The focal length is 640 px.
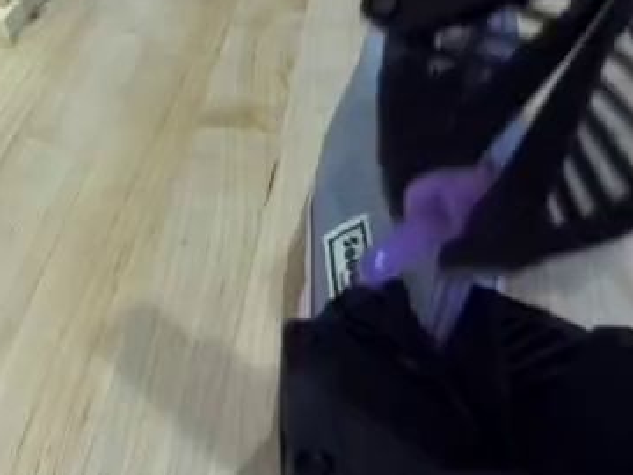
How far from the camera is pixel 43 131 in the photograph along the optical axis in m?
0.331

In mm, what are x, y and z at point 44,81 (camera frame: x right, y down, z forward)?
(-154, -88, 354)

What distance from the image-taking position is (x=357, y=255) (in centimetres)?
23.1

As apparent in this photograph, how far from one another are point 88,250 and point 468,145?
0.640ft

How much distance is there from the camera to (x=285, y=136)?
0.347m

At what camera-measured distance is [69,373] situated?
0.251m

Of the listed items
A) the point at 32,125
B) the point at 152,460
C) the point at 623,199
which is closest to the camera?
the point at 623,199

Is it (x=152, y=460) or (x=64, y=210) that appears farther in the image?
(x=64, y=210)

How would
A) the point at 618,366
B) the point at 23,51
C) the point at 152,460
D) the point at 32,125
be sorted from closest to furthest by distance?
the point at 618,366 → the point at 152,460 → the point at 32,125 → the point at 23,51

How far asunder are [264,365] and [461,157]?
0.139 m

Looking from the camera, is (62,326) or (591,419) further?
(62,326)

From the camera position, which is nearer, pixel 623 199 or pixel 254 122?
pixel 623 199

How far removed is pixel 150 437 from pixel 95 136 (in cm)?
16.8

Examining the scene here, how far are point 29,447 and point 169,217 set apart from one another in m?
0.121

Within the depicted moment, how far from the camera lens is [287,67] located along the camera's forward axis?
383 millimetres

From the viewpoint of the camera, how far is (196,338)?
0.267m

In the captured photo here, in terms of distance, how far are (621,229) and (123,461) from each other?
0.185m

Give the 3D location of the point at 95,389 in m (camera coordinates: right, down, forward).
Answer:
(-0.088, 0.060, 0.248)

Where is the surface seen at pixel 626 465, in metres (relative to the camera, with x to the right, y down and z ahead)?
(0.061, 0.045, 0.130)

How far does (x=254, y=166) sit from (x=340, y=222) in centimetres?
10.0

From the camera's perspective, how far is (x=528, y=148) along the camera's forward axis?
14.6 cm

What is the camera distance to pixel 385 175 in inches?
6.61

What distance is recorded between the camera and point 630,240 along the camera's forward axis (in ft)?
1.076
